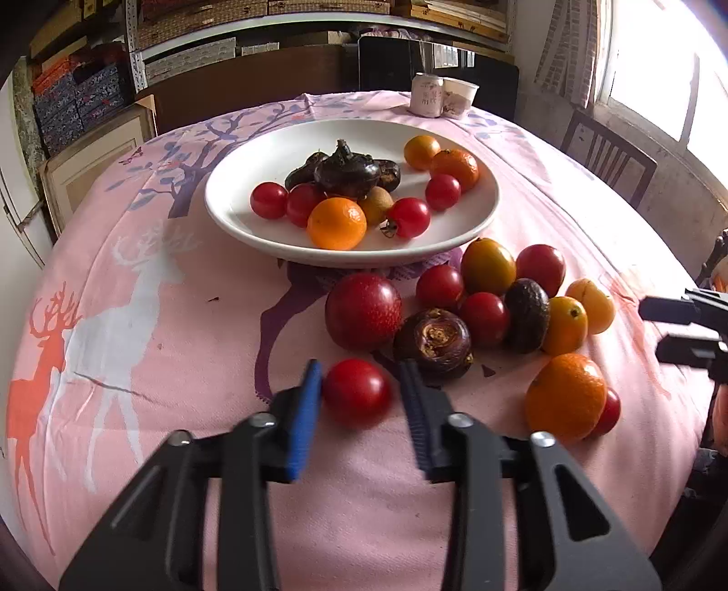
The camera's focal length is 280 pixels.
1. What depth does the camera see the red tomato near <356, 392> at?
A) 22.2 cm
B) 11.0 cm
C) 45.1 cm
B
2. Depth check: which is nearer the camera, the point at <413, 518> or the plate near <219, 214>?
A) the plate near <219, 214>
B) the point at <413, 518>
B
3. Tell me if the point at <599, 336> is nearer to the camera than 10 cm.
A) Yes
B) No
B
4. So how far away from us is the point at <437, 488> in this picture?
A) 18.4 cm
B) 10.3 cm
B
